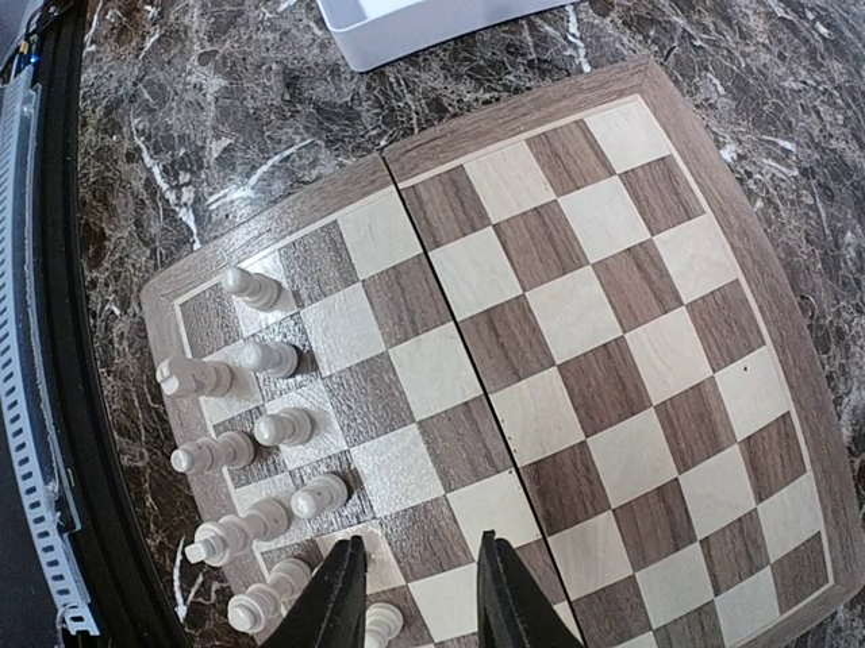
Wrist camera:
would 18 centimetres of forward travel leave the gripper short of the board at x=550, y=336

no

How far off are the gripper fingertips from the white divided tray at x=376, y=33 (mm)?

230 millimetres

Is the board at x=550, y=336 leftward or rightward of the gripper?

right

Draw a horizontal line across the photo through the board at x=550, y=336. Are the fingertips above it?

no

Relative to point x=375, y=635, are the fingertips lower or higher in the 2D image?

higher

